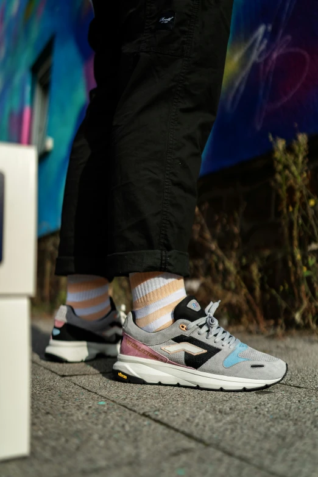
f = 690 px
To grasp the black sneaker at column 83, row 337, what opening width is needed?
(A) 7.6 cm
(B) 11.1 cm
B
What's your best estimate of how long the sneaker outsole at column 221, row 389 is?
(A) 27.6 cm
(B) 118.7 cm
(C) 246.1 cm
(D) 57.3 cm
A
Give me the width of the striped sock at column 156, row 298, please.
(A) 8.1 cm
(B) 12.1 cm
A
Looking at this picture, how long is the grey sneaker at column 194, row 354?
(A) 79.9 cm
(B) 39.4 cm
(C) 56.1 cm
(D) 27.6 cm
D
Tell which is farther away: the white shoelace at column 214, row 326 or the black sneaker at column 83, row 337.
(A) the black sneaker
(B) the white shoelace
A
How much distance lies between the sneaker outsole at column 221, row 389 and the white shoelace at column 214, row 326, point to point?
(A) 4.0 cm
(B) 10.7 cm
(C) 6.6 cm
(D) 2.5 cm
B
